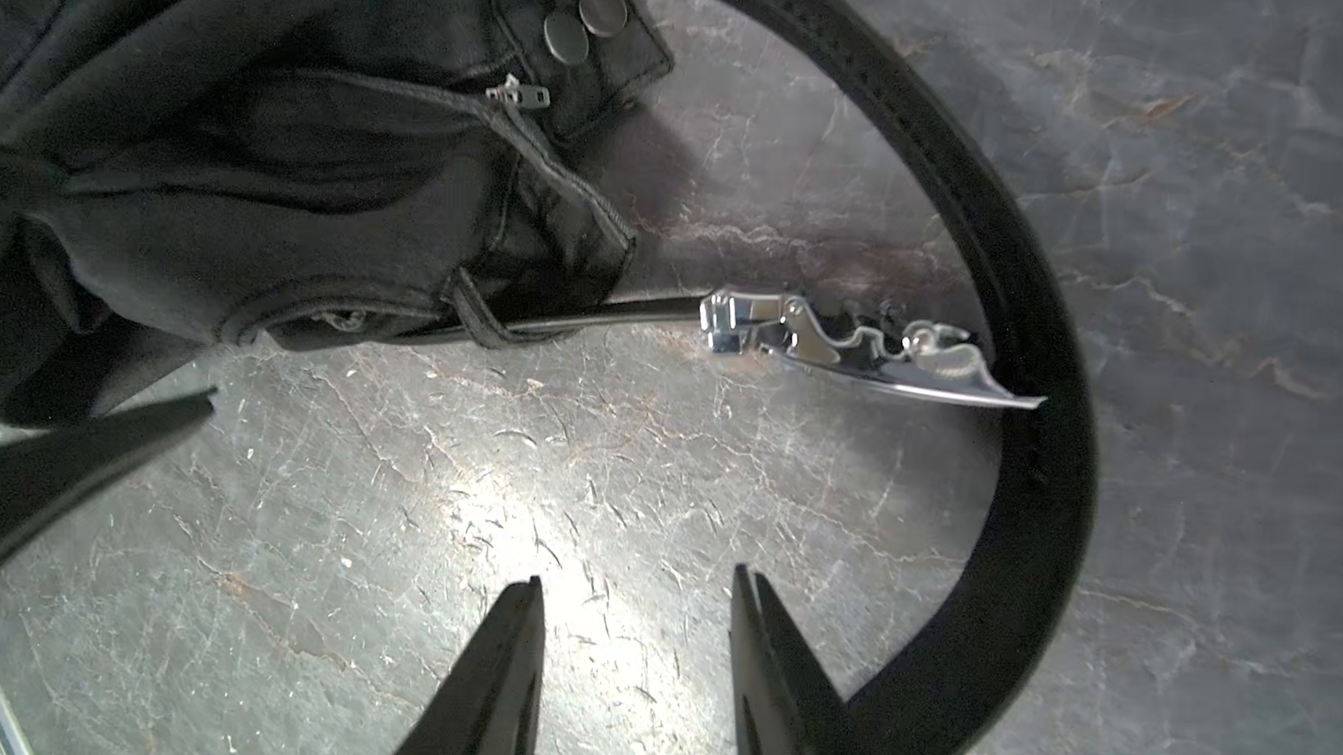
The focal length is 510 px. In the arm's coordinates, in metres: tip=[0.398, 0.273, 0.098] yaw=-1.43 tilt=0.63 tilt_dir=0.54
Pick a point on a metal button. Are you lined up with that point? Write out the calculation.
Metal button: pixel (569, 43)
Spot straight below the gripper: (698, 526)
Error right in the picture ≈ -0.040 m
Error up in the picture ≈ 0.155 m
Picture right, in the arm's axes = (cos(yaw), sin(yaw)) = (cos(-1.43), sin(-1.43)) = (0.140, -0.990)
Picture up, in the arm's axes = (-sin(yaw), cos(yaw)) = (0.990, 0.140)
Move = error right × picture right + error up × picture up = -0.040 × (0.140, -0.990) + 0.155 × (0.990, 0.140) = (0.148, 0.061) m
Target = tip + move = (0.398, 0.273) + (0.148, 0.061) = (0.546, 0.334) m
Length of the move = √(0.148² + 0.061²) = 0.160 m
Lined up (within 0.02 m)? 0.160 ≥ 0.02, so no
